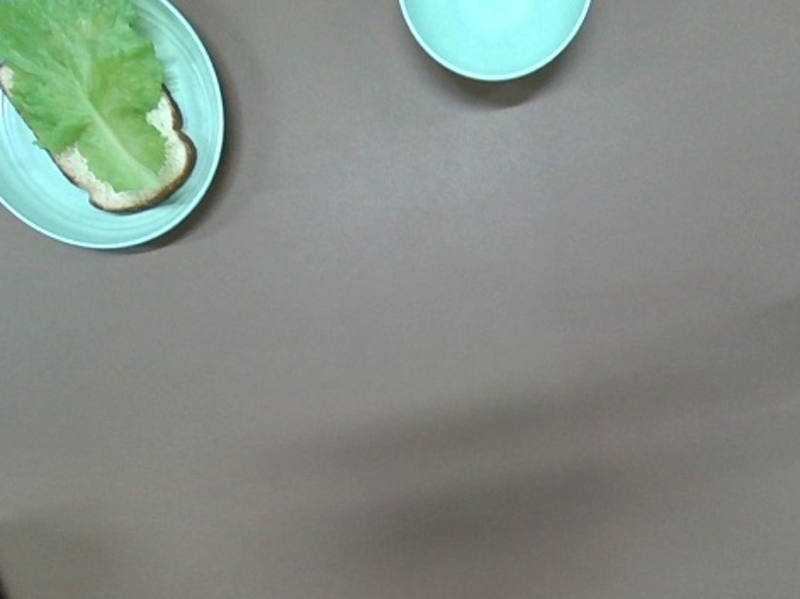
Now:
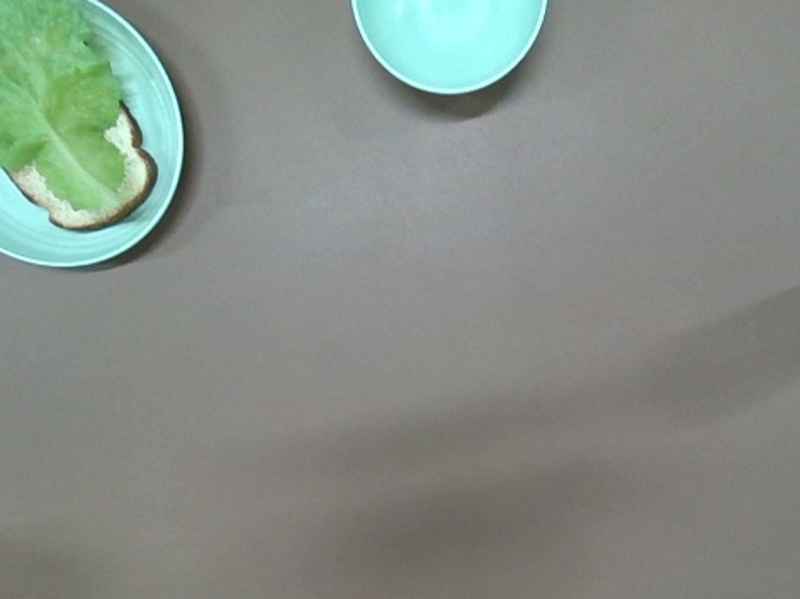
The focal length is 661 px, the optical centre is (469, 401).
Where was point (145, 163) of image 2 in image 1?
[185, 147]
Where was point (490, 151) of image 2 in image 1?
[529, 140]
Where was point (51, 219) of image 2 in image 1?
[92, 201]
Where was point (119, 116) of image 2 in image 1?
[161, 98]
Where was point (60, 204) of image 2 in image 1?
[100, 186]
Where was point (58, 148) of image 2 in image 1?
[101, 130]
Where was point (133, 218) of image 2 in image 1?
[172, 200]
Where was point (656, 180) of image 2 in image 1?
[697, 172]
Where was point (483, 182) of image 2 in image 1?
[522, 171]
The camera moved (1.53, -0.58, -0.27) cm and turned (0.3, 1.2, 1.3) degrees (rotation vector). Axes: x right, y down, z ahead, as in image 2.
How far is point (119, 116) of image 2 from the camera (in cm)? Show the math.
Same point in image 1: (161, 98)
Lens distortion: small
Corrected for the turn = (161, 98) rotated by (-0.3, -1.2, -1.3) degrees = (138, 106)
Parallax in x = 138 - 119 = 19 px
Pixels from centre = 138 - 469 = -331 px
Depth = (focal length × move right - pixels from centre × move ahead) / parallax = (661 × 1.53 - (-331) × (-0.27)) / 19 = (1011.33 - 89.37) / 19 = 921.96 / 19 = 48.5 cm
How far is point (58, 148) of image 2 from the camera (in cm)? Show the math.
Same point in image 1: (101, 130)
Lens distortion: small
Corrected for the turn = (101, 130) rotated by (-0.3, -1.2, -1.3) degrees = (77, 139)
Parallax in x = 77 - 58 = 19 px
Pixels from centre = 77 - 469 = -392 px
Depth = (focal length × move right - pixels from centre × move ahead) / parallax = (661 × 1.53 - (-392) × (-0.27)) / 19 = (1011.33 - 105.84) / 19 = 905.49 / 19 = 47.7 cm
